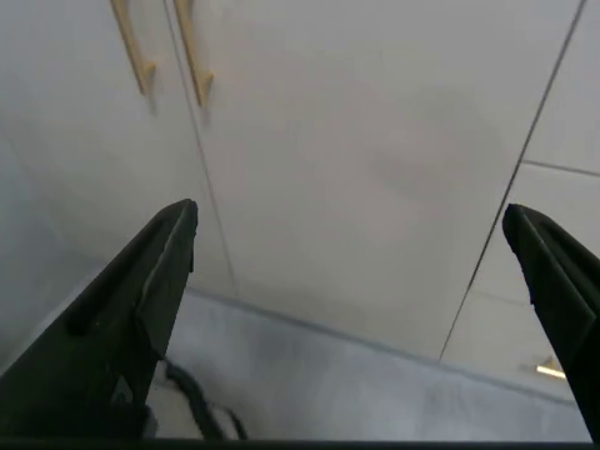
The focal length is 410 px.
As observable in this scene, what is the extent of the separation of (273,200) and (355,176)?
145 millimetres

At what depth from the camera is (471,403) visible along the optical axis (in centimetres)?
75.7

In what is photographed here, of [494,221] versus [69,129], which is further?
[69,129]

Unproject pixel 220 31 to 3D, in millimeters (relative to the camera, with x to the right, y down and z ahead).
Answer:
(-85, -208, 444)

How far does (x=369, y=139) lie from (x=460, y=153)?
0.340 feet

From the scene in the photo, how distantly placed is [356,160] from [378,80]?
0.110 meters

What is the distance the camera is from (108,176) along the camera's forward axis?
28.26 inches

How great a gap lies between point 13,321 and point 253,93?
2.499 feet

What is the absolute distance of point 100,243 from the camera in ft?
2.990

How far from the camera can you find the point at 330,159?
0.517 metres

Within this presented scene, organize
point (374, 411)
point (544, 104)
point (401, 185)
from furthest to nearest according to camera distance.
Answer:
point (374, 411) → point (401, 185) → point (544, 104)

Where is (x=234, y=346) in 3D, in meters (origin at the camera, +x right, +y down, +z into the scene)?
(-0.137, 0.257, 0.871)

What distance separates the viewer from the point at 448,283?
1.992ft

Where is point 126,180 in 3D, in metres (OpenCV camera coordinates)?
(-0.291, -0.075, 0.708)

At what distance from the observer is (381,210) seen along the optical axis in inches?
21.57

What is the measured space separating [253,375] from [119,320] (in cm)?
79.2

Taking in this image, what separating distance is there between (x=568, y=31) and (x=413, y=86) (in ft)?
0.455

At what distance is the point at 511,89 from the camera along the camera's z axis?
379 millimetres

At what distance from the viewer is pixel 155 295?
0.102m

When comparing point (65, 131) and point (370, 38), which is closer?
point (370, 38)

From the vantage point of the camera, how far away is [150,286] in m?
0.100

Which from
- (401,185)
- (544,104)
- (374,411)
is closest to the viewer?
(544,104)

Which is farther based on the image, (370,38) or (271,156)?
(271,156)
